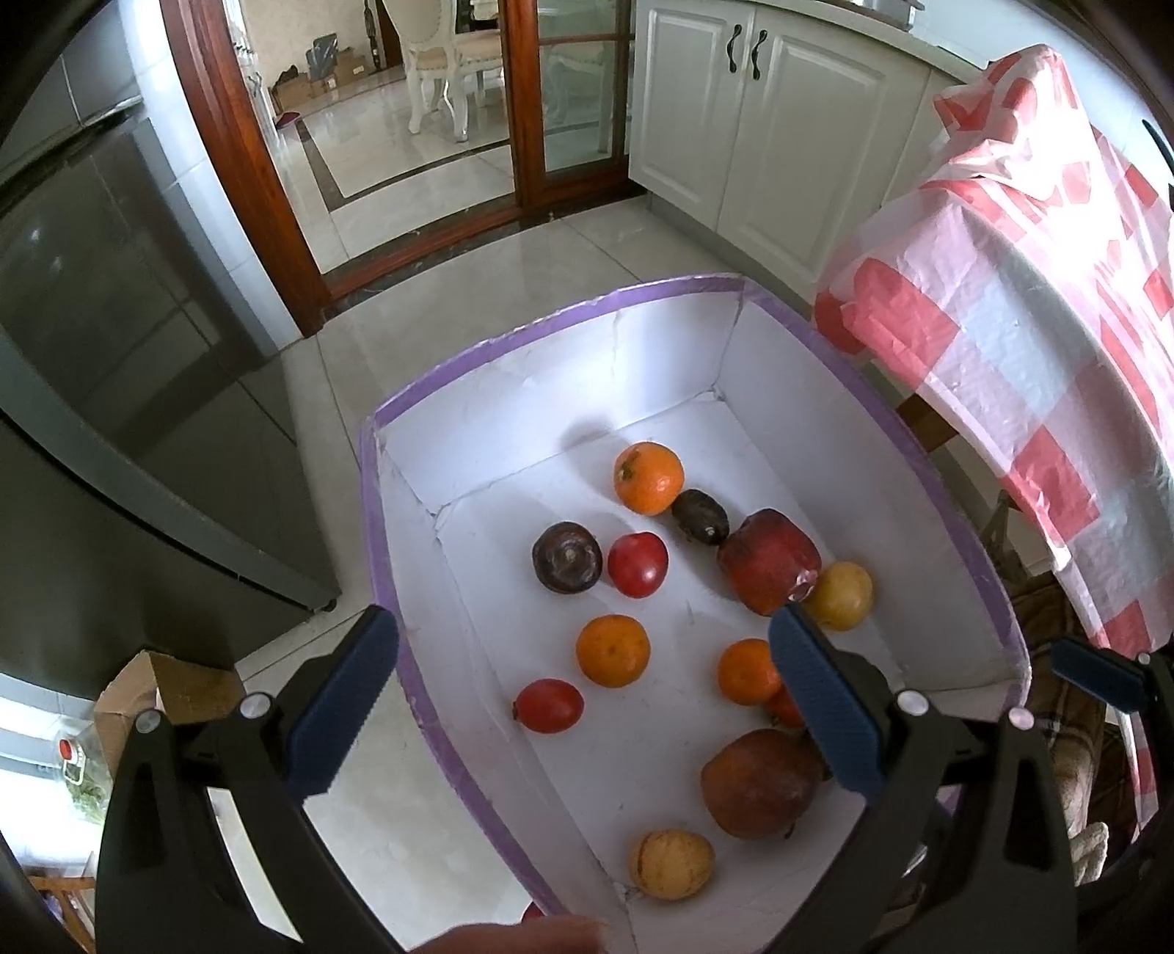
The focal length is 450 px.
Input: Right or left: which way would the large red pomegranate at (767, 560) need to move to be horizontally centred in the frame?
A. right B. left
Output: B. left
Input: Thinking about the round orange at (648, 478), would the brownish pomegranate at (760, 784) need to go farther away from the camera or closer to the camera to end up in the same spot?
A. farther B. closer
Output: A. farther
Input: Going by the photo, to move the brownish pomegranate at (760, 784) to where the dark purple wrinkled fruit at (567, 556) is, would you go right or left?
A. left B. right
Output: A. left
Input: If the robot picked up the brownish pomegranate at (760, 784), which way would it have to carry it in the image to reach the yellow round fruit at (842, 595), down or up?
A. up B. down
Output: A. up
Input: Keeping the yellow round fruit at (842, 595) where it is, which way must the red tomato at (637, 563) be moved to reach it, right or left?
A. right B. left
Output: A. right
Input: Image-space vertical direction needed to move the round orange at (648, 478) onto the brownish pomegranate at (760, 784): up or down?
A. up B. down
Output: B. down
Input: Check this for me: is the dark purple wrinkled fruit at (567, 556) narrower than 3.1 in?
A. No B. Yes
Output: B. Yes
Input: In camera-relative terms, what left/right, up/down and forward/back movement carries the round orange at (648, 478) to the position of the large red pomegranate at (767, 560)?
A. 2.5 in right; 1.8 in up; 1.3 in back B. 2.5 in left; 1.8 in down; 1.3 in back C. 2.5 in right; 1.8 in down; 1.3 in back D. 2.5 in left; 1.8 in up; 1.3 in back
Output: C. 2.5 in right; 1.8 in down; 1.3 in back
